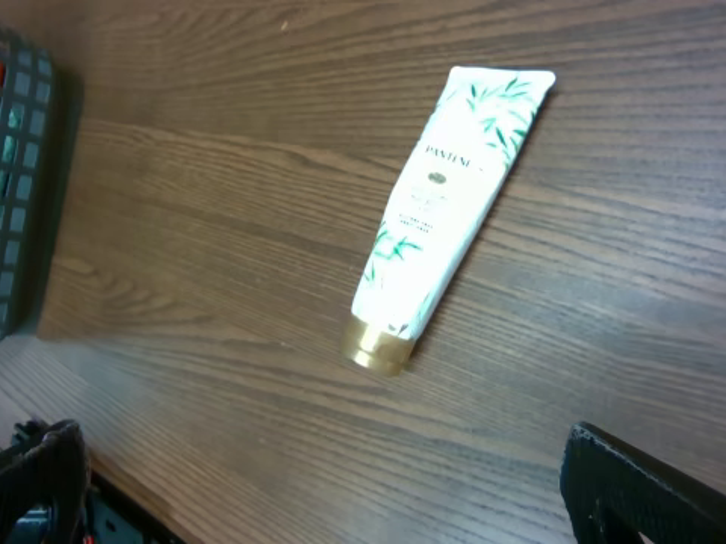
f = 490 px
1. Of the surface at 698,183 and the surface at 321,378, which sits deeper in the scene?
surface at 321,378
2. From this vantage point, how far off is the surface at 557,89? Give it in centimetres. Number only.
32.3
3. Checking: how far is the surface at 567,284 from the surface at 136,265? Give it in centimetres. Number only.
40.1
4. Q: distance between the surface at 698,183 and the surface at 693,348? Give it in centimetres. Number only.
9.1
